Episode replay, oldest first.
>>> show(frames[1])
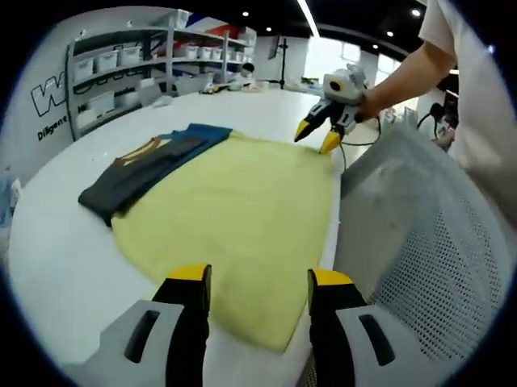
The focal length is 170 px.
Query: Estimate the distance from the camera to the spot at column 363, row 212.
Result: 204mm
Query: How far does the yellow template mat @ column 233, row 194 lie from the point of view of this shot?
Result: 235mm
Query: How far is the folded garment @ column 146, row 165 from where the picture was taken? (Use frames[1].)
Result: 262mm
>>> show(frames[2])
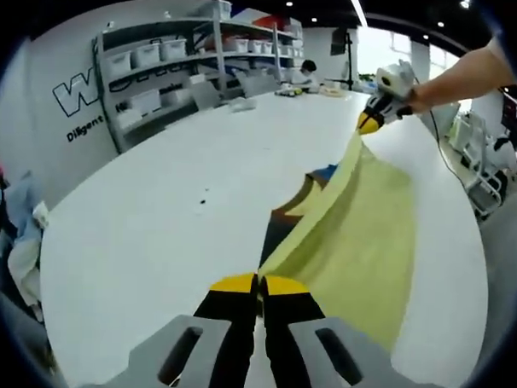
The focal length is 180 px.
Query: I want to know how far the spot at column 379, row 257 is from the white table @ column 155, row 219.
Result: 351mm
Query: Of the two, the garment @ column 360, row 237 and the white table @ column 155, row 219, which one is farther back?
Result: the white table
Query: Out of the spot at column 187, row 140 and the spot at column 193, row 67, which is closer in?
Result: the spot at column 187, row 140
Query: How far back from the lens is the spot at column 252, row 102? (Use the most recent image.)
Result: 831mm
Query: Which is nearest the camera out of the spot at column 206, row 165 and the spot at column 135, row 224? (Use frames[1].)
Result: the spot at column 135, row 224
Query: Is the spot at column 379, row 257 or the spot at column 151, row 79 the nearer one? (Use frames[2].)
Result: the spot at column 379, row 257
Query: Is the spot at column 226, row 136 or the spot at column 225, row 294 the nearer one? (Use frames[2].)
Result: the spot at column 225, row 294
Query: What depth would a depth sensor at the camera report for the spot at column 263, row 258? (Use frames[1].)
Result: 161mm
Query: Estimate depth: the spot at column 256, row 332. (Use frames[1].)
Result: 104mm
